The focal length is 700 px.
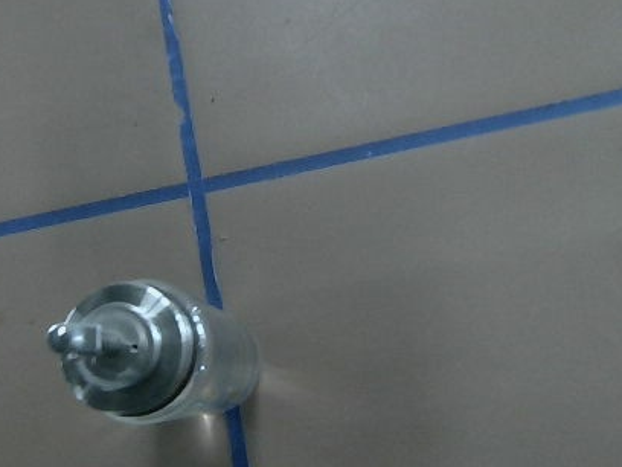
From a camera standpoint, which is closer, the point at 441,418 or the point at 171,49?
the point at 441,418

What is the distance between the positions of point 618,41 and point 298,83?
203 mm

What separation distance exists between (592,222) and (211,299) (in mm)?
236

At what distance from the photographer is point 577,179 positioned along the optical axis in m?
0.45

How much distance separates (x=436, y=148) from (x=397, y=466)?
193 millimetres

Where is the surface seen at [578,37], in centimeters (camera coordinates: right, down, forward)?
(17.0, -12.5, 46.2)

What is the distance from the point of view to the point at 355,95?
462mm

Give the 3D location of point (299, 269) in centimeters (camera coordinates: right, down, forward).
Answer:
(-0.7, 2.2, 44.2)

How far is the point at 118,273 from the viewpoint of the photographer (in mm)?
447

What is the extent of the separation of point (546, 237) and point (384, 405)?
140mm

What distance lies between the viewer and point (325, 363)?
431 millimetres

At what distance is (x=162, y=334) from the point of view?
269 millimetres

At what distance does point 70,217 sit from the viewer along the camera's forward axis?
0.46 meters

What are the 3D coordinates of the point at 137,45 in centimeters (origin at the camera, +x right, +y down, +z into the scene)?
(-12.0, -13.1, 47.6)

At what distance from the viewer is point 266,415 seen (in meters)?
0.43

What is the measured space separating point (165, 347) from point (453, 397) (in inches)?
8.45

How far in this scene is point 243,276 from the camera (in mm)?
443

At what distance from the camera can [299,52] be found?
0.47 meters

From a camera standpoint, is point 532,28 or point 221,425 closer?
point 221,425

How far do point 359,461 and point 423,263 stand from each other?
12.3cm
